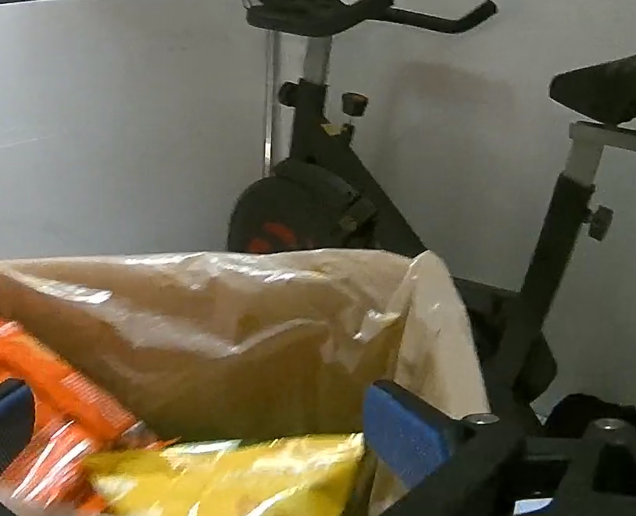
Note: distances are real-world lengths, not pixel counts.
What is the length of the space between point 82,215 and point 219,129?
0.429 m

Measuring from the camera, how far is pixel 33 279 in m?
0.336

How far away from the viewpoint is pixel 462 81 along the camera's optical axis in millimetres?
1195

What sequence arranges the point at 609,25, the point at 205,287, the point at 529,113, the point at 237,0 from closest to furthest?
the point at 205,287 → the point at 609,25 → the point at 529,113 → the point at 237,0

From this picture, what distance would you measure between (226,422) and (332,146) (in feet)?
2.989

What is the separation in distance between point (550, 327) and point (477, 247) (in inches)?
9.69

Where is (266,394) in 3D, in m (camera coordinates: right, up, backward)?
(-0.029, -0.083, -0.346)

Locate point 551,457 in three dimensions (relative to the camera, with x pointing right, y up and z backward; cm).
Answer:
(3.8, -3.1, -8.3)

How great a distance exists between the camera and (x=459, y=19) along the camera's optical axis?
1123 mm

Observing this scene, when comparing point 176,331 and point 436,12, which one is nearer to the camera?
point 176,331

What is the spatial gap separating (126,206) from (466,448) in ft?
4.270

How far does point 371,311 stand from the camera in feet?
1.047

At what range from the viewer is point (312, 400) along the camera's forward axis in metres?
0.344

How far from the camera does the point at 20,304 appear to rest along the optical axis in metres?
0.337

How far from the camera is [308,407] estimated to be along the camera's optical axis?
0.345 m

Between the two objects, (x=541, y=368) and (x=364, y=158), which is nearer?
(x=541, y=368)

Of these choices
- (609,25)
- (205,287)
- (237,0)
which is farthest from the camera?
(237,0)

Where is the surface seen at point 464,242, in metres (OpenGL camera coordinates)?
(0.334, 0.034, -1.296)

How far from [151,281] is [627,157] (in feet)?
3.113

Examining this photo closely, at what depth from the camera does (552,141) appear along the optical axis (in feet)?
3.578

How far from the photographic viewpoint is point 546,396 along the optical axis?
1.206 metres

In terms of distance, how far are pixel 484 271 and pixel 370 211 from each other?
1.077 feet

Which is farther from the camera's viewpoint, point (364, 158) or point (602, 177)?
point (364, 158)
